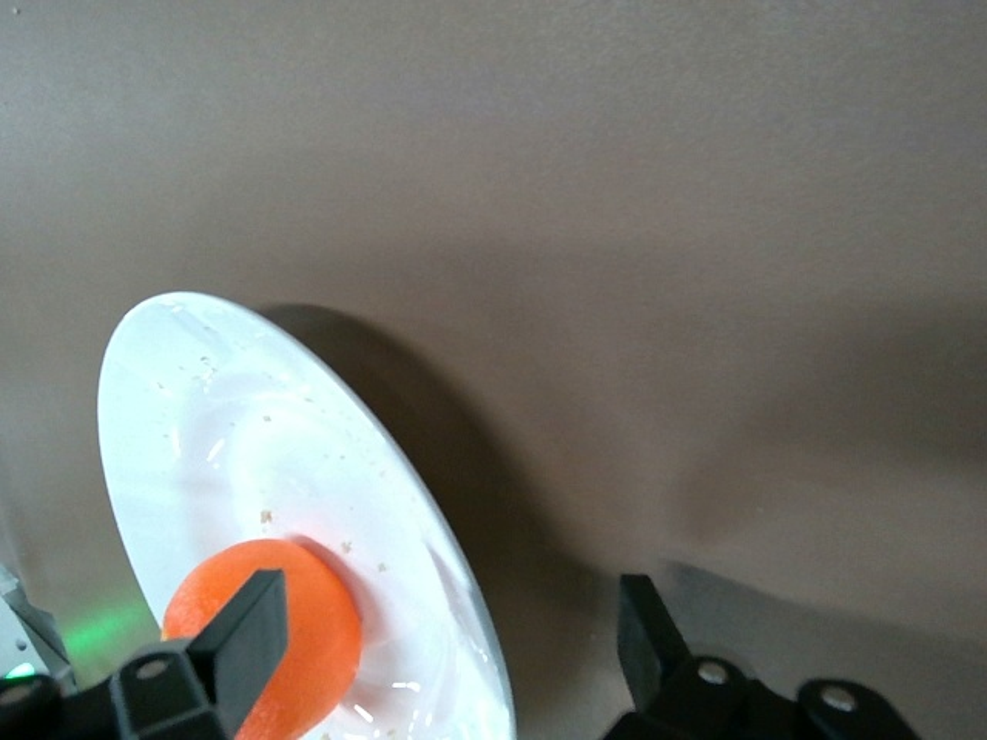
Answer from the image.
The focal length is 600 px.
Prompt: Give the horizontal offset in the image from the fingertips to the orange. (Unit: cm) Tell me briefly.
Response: Close to 5.0 centimetres left.

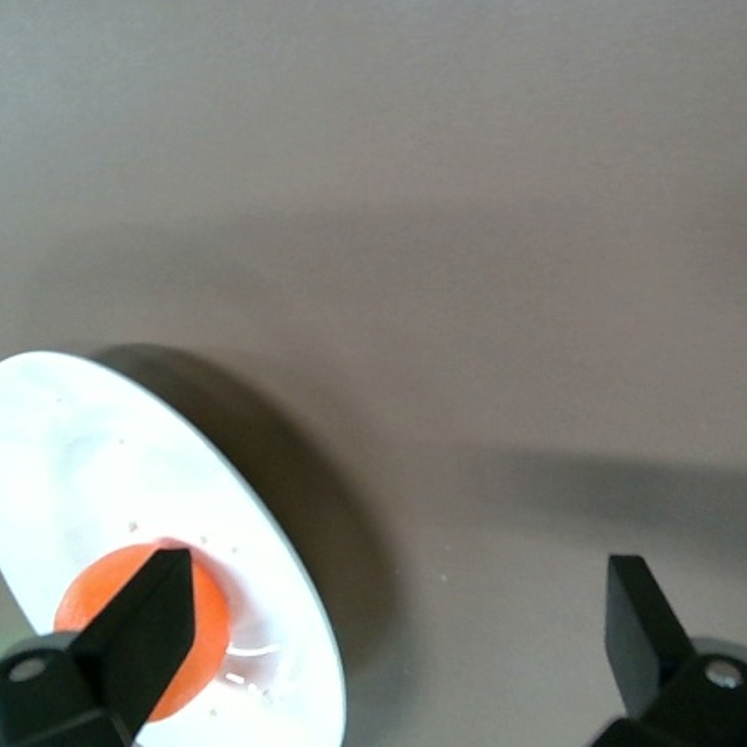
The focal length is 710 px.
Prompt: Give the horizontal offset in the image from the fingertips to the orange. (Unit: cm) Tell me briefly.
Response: Close to 13.4 centimetres left.

